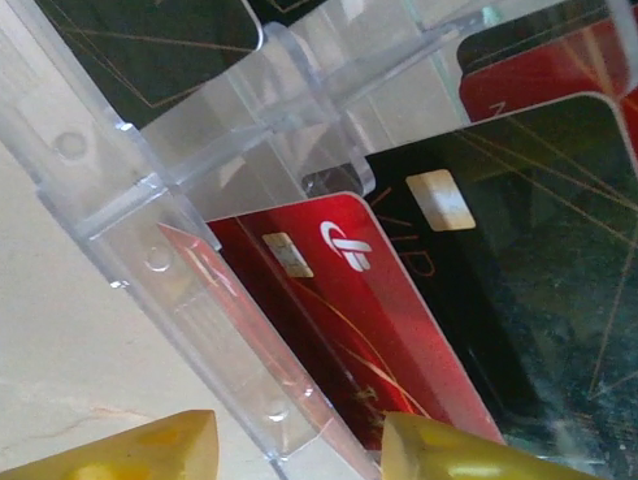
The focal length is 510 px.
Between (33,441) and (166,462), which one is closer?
(166,462)

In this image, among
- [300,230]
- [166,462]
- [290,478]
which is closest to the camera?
[166,462]

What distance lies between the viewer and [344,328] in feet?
0.33

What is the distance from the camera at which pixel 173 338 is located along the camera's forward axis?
0.483 feet

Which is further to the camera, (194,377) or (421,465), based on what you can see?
(194,377)

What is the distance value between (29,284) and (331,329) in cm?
8.5

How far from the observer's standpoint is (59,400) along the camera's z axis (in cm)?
14.3

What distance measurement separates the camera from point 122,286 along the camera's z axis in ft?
0.46

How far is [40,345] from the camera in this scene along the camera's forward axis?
0.451 feet

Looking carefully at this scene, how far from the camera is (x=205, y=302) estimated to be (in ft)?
0.48

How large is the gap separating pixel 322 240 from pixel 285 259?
0.047 feet

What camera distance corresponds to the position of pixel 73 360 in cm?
14.1

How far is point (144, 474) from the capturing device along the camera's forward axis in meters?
0.07

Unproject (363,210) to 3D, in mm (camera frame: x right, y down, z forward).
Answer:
(7, -5, 78)

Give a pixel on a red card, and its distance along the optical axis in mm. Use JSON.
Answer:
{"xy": [356, 318], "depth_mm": 97}

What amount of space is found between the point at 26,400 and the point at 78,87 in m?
0.09

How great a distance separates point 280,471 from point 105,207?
0.335ft

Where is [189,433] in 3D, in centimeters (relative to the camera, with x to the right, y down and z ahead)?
(-2.0, 3.0, 7.9)

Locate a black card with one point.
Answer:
(558, 305)
